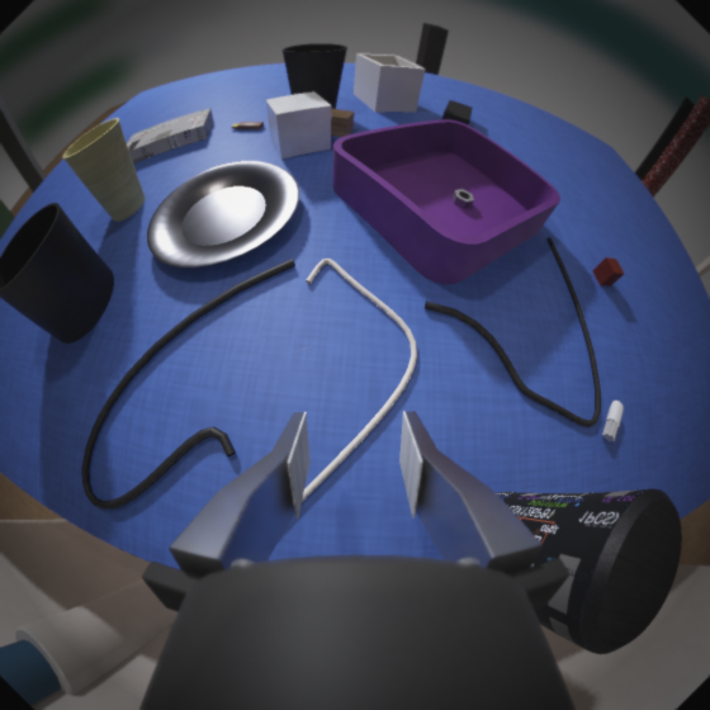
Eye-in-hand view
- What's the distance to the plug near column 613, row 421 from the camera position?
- 18.3 cm
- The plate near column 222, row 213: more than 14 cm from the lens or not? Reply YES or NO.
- YES
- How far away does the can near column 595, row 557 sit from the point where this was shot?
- 5.5 cm
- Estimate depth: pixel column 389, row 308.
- 21.2 cm
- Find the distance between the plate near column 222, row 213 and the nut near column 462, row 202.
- 23.6 cm
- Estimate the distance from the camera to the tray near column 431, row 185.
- 27.7 cm
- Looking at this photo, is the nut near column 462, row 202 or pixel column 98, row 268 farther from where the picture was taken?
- the nut near column 462, row 202
